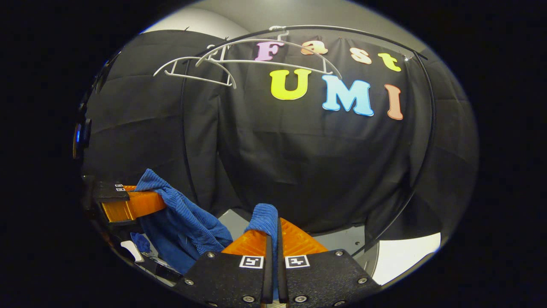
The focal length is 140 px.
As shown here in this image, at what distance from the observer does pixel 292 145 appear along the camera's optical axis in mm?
910

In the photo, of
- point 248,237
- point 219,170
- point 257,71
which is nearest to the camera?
point 248,237

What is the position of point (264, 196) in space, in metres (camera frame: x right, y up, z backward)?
(-0.084, -0.367, -1.086)

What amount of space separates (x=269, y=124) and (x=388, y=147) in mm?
865

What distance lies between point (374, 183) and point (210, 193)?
139.9 cm

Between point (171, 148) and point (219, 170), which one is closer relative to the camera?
point (171, 148)

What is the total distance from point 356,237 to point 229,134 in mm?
1605

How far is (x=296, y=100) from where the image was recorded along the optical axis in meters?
0.846

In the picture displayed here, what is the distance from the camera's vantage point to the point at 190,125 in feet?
2.897

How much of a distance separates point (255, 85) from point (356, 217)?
152.8cm

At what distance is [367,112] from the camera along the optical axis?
69.4 centimetres

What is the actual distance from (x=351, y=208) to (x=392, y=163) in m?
0.526

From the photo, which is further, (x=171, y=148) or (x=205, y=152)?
(x=205, y=152)

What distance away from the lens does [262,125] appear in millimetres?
942

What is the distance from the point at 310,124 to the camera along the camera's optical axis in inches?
33.12

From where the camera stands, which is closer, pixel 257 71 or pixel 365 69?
pixel 365 69

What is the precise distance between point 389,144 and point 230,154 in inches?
47.45

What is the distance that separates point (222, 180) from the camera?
1128mm

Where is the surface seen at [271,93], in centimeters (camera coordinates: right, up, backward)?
(-2.1, 51.6, -88.9)

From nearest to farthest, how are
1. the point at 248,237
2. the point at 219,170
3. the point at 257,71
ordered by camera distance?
the point at 248,237, the point at 257,71, the point at 219,170

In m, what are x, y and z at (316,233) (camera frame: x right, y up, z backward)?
(0.408, -0.846, -1.103)

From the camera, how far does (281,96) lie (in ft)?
2.866

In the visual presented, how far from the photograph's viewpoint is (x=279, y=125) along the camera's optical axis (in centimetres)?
90.8
